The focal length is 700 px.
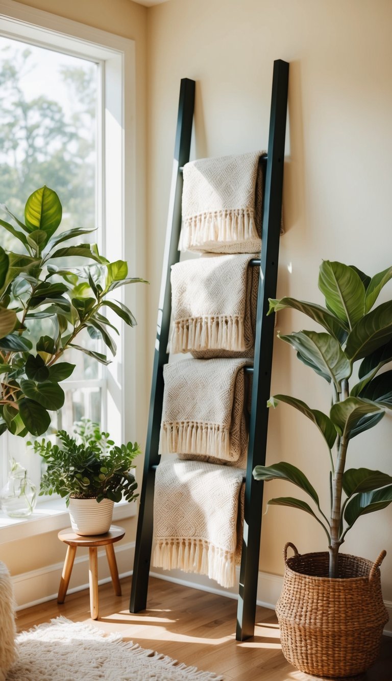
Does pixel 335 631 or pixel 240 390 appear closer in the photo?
pixel 335 631

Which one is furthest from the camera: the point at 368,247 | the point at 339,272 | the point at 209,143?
the point at 209,143

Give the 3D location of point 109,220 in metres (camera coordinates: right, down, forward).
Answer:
(-0.41, -0.58, 3.36)

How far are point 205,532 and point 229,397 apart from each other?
54 cm

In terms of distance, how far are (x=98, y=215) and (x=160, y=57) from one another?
80 centimetres

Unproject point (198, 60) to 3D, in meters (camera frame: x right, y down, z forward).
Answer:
(0.01, -1.25, 3.13)

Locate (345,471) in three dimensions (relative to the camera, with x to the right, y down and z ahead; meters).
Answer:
(0.50, 0.43, 2.32)

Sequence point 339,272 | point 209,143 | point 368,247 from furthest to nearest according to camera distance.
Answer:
point 209,143
point 368,247
point 339,272

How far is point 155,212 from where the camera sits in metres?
3.37

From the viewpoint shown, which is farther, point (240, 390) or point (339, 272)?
point (240, 390)

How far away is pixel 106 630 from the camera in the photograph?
268cm

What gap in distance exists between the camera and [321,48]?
2.69 meters

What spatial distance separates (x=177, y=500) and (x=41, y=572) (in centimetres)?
68

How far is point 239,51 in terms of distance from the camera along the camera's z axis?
2.97m

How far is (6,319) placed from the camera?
193cm

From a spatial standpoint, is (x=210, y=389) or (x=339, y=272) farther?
(x=210, y=389)

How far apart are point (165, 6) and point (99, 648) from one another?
278cm

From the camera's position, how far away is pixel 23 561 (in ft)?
9.57

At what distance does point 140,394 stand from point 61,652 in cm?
126

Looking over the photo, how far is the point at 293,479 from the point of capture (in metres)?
2.34

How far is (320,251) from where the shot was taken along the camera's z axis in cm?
273

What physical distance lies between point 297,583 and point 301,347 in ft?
2.55

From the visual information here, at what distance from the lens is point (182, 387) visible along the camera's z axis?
2883 mm
